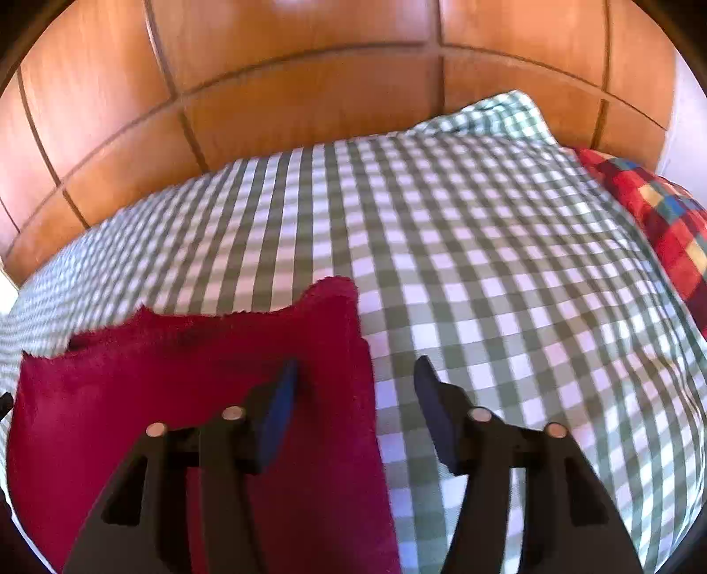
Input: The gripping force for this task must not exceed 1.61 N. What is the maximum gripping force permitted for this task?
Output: The maximum permitted gripping force is 1.61 N.
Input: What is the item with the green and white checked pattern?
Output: A bedspread
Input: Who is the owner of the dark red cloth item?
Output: Cannot be determined from the photo
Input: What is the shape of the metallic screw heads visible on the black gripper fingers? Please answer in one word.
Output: Round
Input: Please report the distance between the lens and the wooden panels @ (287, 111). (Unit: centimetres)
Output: 34.2
